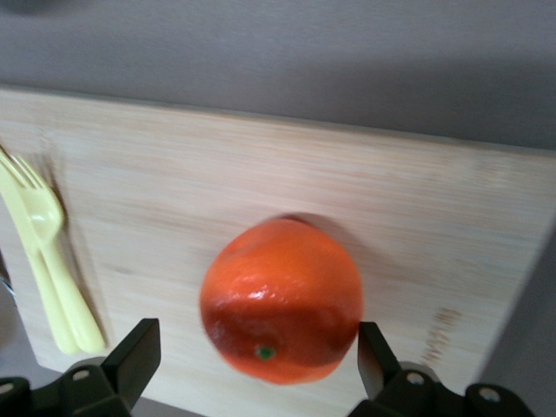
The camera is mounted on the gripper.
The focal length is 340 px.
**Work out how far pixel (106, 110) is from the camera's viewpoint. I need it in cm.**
17 centimetres

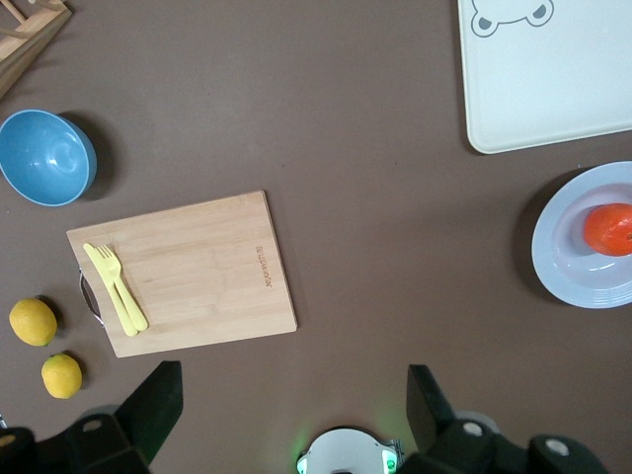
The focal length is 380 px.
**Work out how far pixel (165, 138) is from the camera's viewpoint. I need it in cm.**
57 centimetres

